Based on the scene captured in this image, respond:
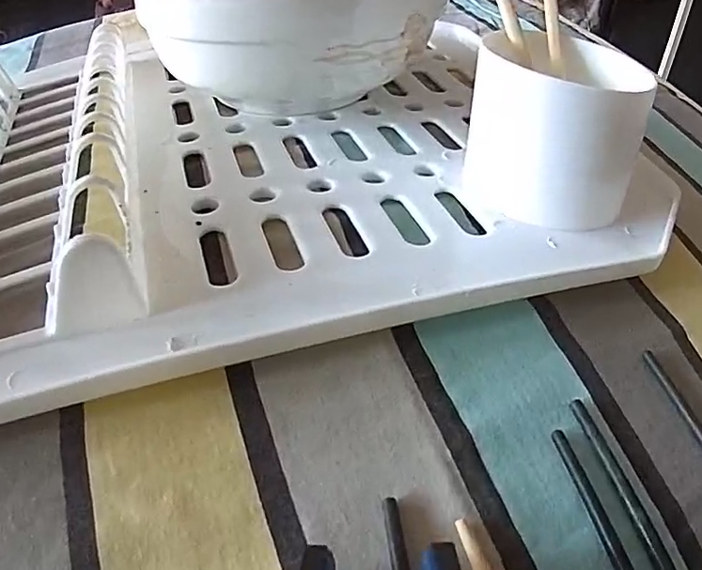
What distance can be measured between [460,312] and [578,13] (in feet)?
5.149

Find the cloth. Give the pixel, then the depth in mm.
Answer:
[158, 518], 130 mm

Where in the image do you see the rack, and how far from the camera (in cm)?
(289, 293), 17.6 cm

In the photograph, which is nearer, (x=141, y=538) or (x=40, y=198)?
(x=141, y=538)

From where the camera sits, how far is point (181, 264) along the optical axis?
0.625 ft

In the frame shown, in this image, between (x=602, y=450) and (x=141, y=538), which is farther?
(x=602, y=450)

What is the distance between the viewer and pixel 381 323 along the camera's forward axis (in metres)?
0.169

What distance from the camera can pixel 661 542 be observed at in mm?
127

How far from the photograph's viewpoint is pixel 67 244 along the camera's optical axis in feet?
0.485

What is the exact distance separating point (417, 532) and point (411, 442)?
2.6 centimetres

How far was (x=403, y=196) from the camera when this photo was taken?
0.738 ft

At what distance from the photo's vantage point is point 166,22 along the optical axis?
22.3 centimetres

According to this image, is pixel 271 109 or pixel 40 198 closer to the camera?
pixel 40 198

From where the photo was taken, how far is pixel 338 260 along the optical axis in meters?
0.192

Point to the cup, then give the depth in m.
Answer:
[557,143], 0.187 m

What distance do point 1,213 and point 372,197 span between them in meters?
0.158

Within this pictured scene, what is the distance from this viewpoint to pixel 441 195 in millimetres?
231

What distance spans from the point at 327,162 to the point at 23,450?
0.163 meters

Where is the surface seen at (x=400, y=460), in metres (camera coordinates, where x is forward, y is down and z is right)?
(0.146, 0.046, 0.013)

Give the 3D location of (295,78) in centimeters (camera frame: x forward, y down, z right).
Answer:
(24.1, -9.1, -2.4)

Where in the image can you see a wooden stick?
(477,565)
